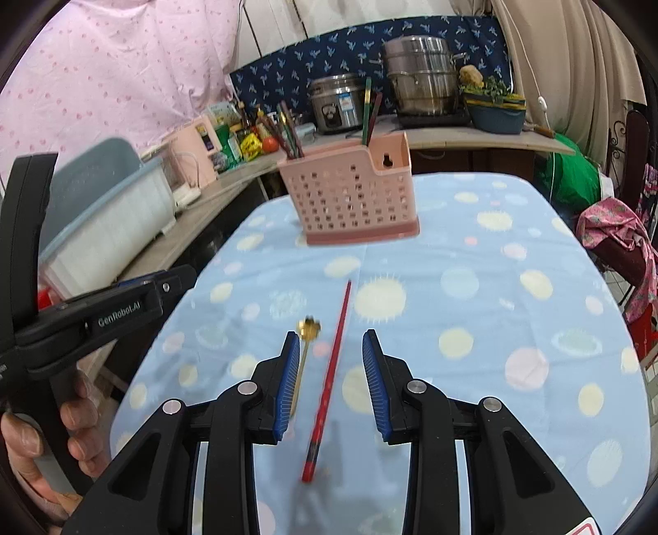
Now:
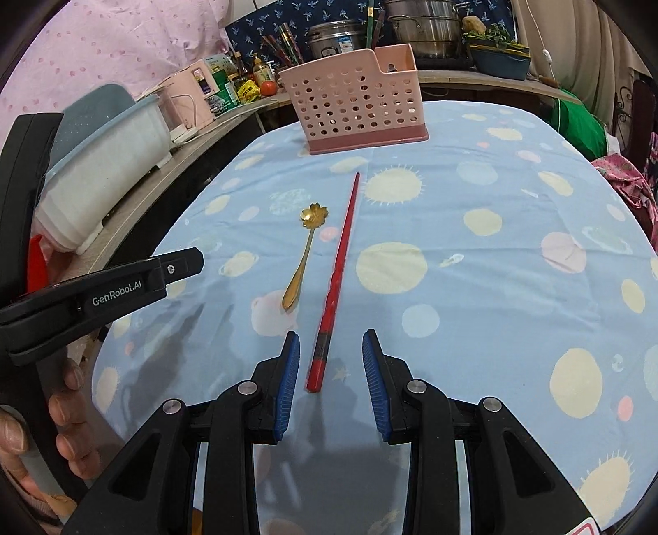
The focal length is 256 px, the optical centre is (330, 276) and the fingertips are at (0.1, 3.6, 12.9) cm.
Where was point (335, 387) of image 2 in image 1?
[322, 481]
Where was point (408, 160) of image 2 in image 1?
[397, 266]
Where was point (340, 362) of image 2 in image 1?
[326, 464]
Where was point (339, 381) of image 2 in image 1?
[326, 477]
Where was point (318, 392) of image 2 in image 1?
[310, 484]
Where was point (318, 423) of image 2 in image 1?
[310, 504]
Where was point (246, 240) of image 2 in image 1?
[249, 343]
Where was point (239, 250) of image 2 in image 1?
[244, 352]
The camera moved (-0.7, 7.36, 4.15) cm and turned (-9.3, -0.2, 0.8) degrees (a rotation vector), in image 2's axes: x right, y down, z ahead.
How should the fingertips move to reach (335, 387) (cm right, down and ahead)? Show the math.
Match in image 1: (322, 481)
Lens distortion: too large to triangulate
Estimated depth ≈ 14.4 cm
Right of the camera ≈ 0.3 cm
Down from the camera ≈ 6.7 cm
From the fingertips = (right, down, depth) − fingertips = (0.3, 6.7, 14.4) − (0.1, 3.6, 12.9) = (0.2, 3.1, 1.5) cm
Between the fingers? no
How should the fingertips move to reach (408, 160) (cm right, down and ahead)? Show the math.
Match in image 1: (397, 266)
Lens distortion: too large to triangulate
Estimated depth ≈ 27.6 cm
Right of the camera ≈ 9.5 cm
Down from the camera ≈ -14.1 cm
From the fingertips = (right, down, depth) − fingertips = (9.5, -14.1, 27.6) − (0.1, 3.6, 12.9) = (9.4, -17.7, 14.7) cm
Between the fingers? no
